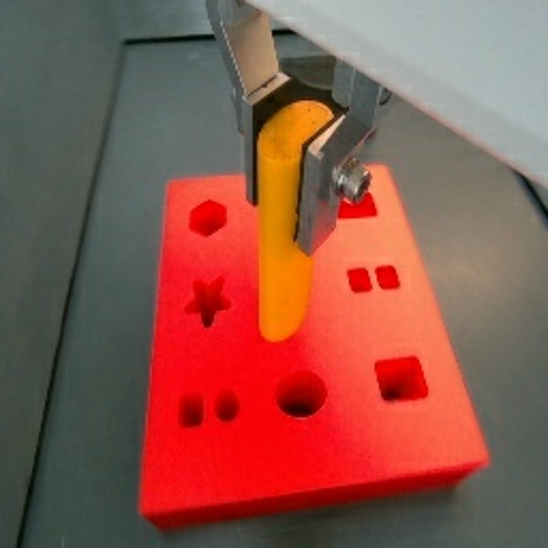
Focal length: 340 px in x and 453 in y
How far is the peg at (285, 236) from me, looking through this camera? roughly 144 mm
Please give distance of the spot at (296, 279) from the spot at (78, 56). roughly 469 mm
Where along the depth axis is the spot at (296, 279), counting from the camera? roughly 164 mm
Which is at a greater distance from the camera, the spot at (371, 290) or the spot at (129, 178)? the spot at (129, 178)
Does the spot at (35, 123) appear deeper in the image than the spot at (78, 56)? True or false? false
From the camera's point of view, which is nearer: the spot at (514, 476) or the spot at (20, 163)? the spot at (514, 476)
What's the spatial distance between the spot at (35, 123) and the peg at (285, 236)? roughly 364 mm
